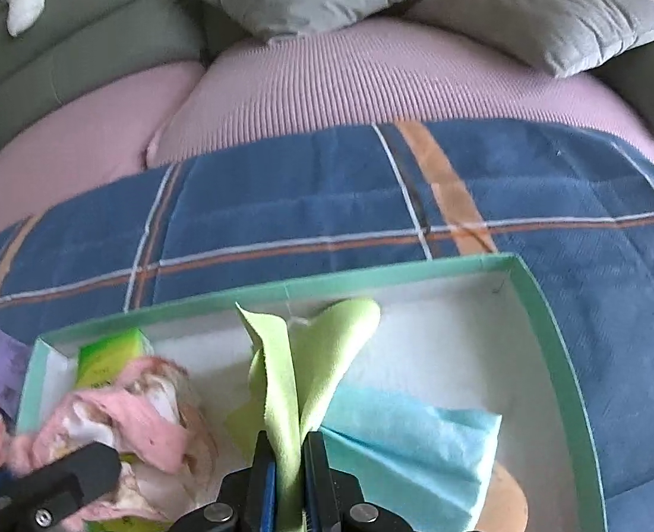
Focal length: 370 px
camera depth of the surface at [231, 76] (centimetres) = 48.6
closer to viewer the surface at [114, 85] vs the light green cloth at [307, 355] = light green cloth at [307, 355]
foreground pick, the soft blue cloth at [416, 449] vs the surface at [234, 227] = soft blue cloth at [416, 449]
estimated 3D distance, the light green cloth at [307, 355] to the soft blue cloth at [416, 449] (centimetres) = 5.8
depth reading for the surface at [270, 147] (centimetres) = 31.9
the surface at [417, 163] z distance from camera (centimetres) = 27.7
